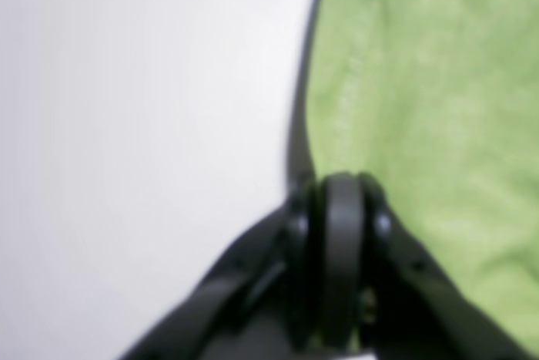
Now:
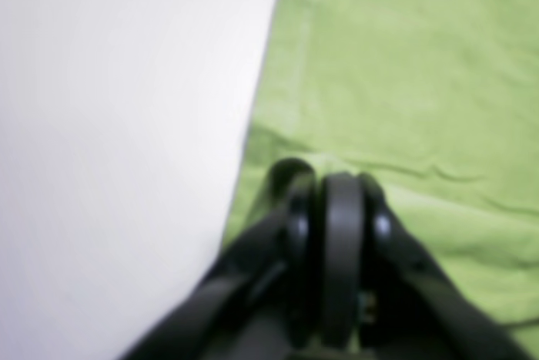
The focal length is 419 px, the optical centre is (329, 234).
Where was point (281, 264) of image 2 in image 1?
on the gripper
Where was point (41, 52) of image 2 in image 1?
out of view
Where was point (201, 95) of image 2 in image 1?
out of view
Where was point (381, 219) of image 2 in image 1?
on the gripper
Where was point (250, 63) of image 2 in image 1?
out of view
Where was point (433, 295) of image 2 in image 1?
on the gripper
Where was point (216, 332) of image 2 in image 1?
on the gripper
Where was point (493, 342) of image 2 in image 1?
on the gripper
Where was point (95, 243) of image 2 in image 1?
out of view
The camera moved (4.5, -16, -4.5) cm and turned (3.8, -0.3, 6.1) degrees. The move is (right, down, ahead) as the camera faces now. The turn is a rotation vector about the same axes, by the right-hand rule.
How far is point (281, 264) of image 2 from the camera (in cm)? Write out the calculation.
Same point in image 1: it moves with the camera, so can't triangulate
Estimated depth ≈ 9.1 cm
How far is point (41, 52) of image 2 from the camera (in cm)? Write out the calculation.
Same point in image 1: out of view, so can't triangulate
Estimated depth ≈ 17.7 cm
